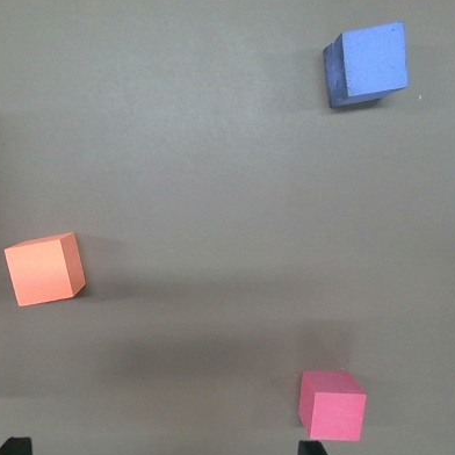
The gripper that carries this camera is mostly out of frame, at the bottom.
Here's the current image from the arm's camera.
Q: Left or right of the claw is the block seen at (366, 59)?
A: Going by the photo, right.
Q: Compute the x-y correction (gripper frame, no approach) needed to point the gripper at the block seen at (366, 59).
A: It's 17 cm right and 25 cm up.
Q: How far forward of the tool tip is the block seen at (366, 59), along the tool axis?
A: Approximately 28 cm.
